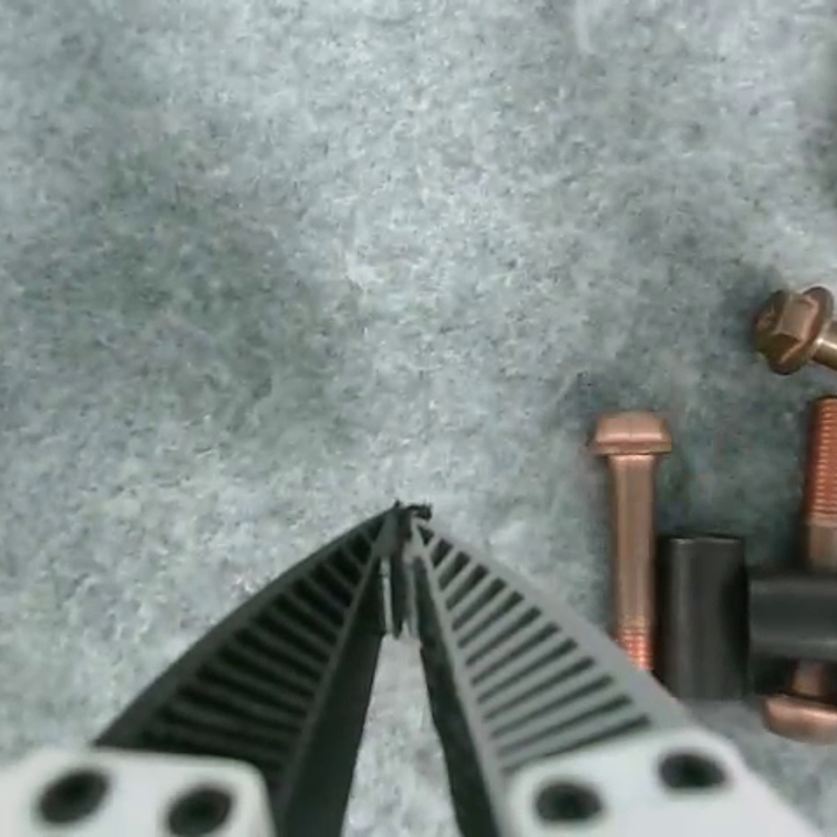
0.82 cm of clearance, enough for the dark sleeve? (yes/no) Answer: No
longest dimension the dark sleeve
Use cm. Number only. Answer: 3.4
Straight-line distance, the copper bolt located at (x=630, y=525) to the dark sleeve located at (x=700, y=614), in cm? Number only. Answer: 2.3
